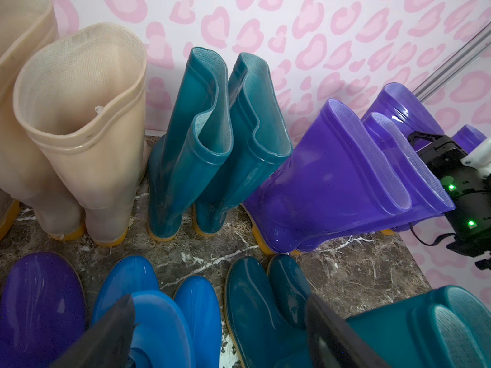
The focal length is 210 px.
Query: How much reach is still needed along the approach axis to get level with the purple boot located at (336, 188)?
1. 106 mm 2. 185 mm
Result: 2
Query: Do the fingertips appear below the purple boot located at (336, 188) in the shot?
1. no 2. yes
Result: 2
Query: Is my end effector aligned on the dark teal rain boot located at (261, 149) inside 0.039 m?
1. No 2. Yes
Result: 1
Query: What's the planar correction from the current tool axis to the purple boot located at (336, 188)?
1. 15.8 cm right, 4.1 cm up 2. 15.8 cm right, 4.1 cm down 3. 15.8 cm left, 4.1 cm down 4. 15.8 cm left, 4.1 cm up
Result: 2
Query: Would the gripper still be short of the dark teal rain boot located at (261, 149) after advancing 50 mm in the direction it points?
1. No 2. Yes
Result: 2
